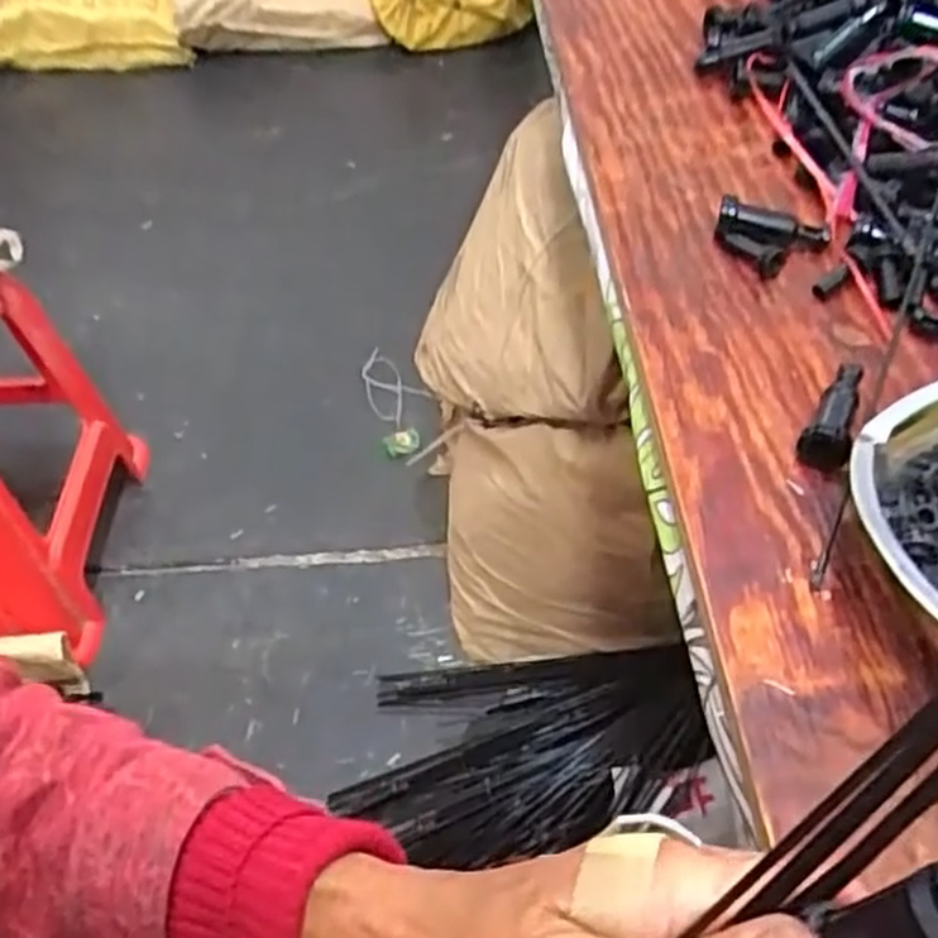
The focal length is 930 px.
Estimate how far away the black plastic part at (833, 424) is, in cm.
47.0
